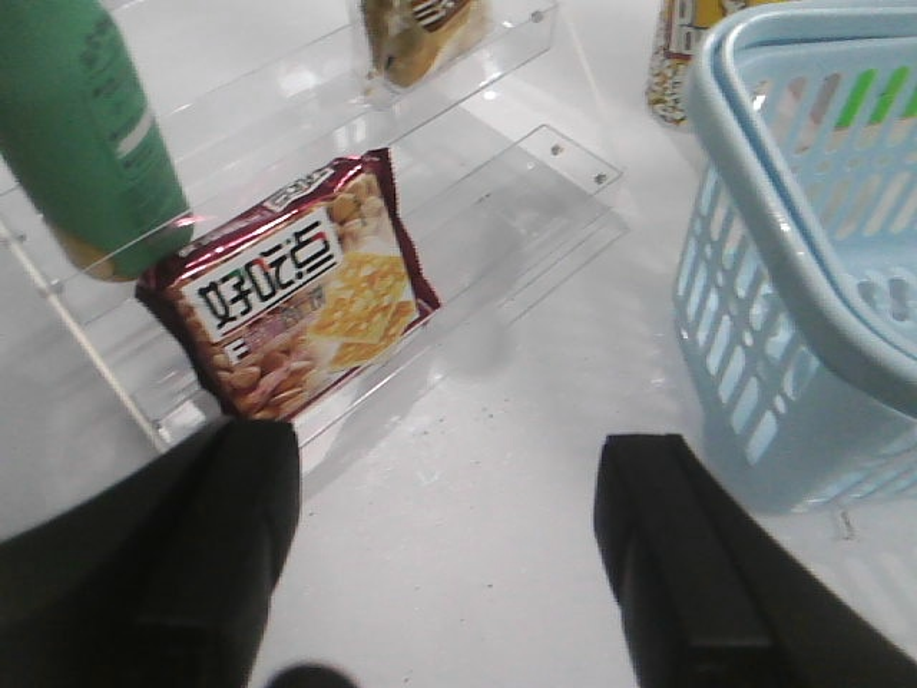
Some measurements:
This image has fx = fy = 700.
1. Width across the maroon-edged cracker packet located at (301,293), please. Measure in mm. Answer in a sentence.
The maroon-edged cracker packet located at (301,293) is approximately 136mm in width.
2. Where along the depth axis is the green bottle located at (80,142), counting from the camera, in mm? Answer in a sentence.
The camera is separated from the green bottle located at (80,142) by 294mm.
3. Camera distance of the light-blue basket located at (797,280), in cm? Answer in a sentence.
The light-blue basket located at (797,280) lies at roughly 25.6cm from the camera.
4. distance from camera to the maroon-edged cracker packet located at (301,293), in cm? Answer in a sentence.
The camera is separated from the maroon-edged cracker packet located at (301,293) by 36.8cm.
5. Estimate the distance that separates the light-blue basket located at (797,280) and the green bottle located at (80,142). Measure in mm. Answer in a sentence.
distance from the light-blue basket located at (797,280) to the green bottle located at (80,142) is roughly 288mm
